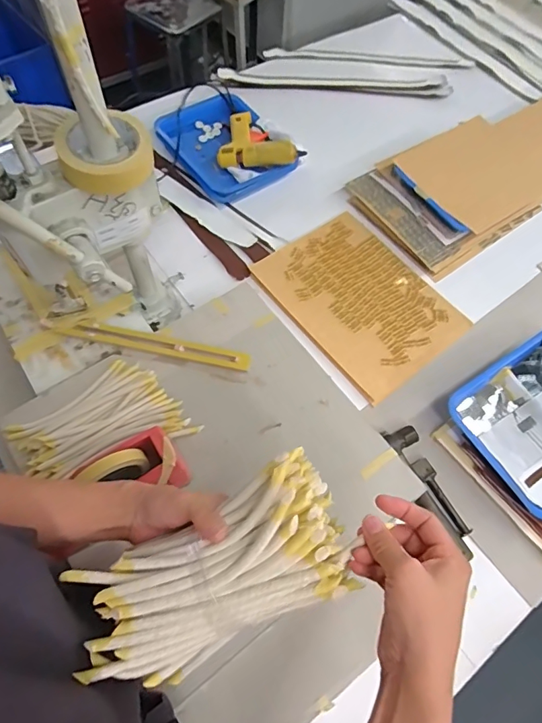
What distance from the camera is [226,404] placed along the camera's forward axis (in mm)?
701

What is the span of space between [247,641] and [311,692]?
3.77 inches

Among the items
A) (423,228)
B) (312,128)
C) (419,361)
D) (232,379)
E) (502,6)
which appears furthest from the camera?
(502,6)

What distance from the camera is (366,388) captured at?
77.5 cm

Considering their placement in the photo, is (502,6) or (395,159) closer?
(395,159)

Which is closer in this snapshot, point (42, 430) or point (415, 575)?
point (415, 575)

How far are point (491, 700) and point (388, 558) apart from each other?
4.394ft

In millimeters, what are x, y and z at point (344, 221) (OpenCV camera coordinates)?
(151, -287, 930)

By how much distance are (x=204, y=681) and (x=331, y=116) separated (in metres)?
1.105

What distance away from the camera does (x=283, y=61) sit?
3.737 ft

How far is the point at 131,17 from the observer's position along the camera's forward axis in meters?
1.546

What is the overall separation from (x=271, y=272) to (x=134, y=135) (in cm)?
37.3

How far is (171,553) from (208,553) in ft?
0.119

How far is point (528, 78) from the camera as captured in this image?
116.0 cm

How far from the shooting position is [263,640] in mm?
562

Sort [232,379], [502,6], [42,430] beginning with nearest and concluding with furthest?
1. [42,430]
2. [232,379]
3. [502,6]

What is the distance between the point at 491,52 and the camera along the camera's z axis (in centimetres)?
121.8

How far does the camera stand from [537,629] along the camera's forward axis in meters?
1.338

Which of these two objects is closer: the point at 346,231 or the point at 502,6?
the point at 346,231

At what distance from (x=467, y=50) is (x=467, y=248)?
0.711m

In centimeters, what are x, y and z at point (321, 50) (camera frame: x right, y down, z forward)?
(12.5, -77.8, 113.7)

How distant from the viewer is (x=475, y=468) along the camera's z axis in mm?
701

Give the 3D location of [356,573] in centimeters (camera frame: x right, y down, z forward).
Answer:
(7.1, 17.6, 37.8)
